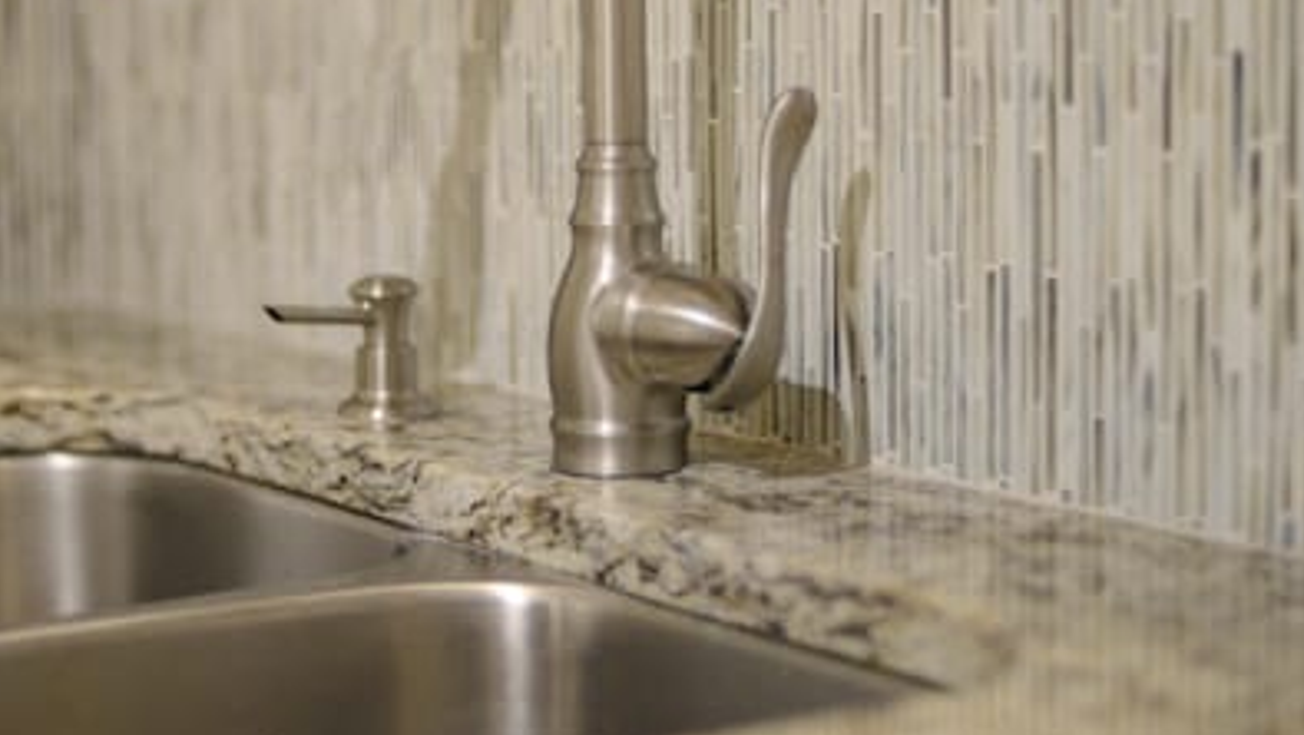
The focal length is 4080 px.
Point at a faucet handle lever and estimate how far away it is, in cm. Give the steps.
Pixel: (772, 253)
Opposite edges: (743, 405), (795, 91)
Apparent size = √((795 - 743)² + (405 - 91)²) = 318 px
Physical size ≈ 12.8 cm
Distance from the camera = focal length × physical size / apparent size = 4080 × 12.8 / 318 = 164.2 cm
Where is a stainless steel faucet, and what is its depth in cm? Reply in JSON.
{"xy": [617, 203], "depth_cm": 167.6}
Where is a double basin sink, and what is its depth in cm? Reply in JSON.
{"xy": [110, 640], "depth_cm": 158.2}
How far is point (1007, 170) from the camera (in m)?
1.617
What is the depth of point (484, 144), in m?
1.964
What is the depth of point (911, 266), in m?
1.670
